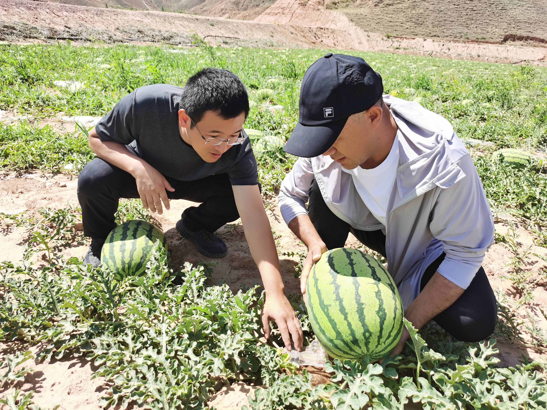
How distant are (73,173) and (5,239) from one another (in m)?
1.13

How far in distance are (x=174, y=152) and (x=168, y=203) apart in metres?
0.37

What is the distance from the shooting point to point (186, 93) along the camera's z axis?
2178 mm

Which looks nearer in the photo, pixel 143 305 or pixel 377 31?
pixel 143 305

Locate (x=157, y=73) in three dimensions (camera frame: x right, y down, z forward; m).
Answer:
(-2.03, -2.30, 6.13)

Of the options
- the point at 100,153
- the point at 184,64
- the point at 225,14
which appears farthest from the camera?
the point at 225,14

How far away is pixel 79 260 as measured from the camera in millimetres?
2578

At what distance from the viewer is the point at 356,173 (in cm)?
207

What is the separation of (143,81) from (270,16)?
51314mm

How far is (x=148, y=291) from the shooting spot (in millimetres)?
2105

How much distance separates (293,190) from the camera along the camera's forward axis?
96.4 inches

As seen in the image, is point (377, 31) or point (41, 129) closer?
point (41, 129)

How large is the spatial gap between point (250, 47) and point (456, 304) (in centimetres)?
2521

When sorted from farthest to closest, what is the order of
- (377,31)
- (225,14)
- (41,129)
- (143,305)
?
(225,14)
(377,31)
(41,129)
(143,305)

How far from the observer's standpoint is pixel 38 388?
5.70 ft

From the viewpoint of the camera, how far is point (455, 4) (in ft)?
165

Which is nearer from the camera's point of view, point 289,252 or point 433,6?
point 289,252

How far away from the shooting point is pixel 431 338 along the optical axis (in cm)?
202

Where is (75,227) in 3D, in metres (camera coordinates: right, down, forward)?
(-1.69, 0.19, 3.00)

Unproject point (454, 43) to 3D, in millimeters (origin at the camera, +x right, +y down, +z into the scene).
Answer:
(21891, -19585, 42531)

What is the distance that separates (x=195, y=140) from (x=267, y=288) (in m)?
1.02

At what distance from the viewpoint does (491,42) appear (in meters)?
43.0

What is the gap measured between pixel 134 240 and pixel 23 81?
5.41 m
